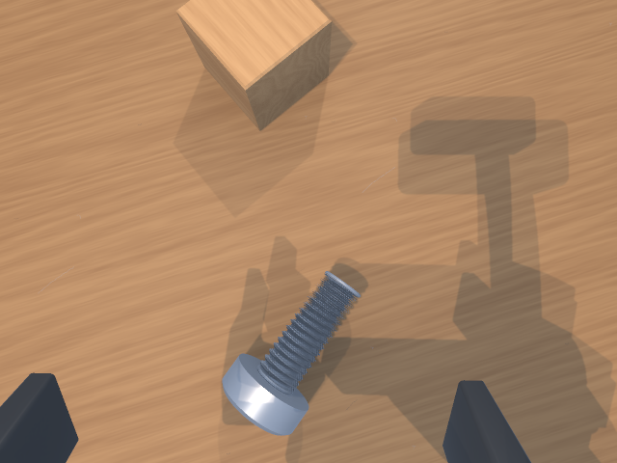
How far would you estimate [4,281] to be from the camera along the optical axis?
20.5cm

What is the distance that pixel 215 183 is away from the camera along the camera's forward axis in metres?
0.210

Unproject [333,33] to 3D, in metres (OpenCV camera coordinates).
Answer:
(0.013, -0.107, 0.219)

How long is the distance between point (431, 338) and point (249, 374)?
0.298 ft

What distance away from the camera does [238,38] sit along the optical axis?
0.554 feet

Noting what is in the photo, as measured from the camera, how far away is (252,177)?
0.210 meters

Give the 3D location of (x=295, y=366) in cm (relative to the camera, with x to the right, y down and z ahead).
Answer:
(-0.6, 5.8, 17.4)

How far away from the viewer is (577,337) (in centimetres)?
19.7

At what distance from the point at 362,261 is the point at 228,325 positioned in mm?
73

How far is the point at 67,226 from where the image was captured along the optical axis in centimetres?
20.8

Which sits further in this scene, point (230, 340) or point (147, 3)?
point (147, 3)

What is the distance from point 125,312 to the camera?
202mm

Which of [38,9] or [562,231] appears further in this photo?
[38,9]

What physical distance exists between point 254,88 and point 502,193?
5.24 inches

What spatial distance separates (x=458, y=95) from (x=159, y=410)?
219 millimetres

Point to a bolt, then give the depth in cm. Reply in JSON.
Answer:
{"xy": [286, 363], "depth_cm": 17.2}

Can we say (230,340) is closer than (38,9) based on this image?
Yes

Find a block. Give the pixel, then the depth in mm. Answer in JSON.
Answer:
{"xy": [260, 50], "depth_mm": 168}

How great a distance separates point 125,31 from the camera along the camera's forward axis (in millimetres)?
221
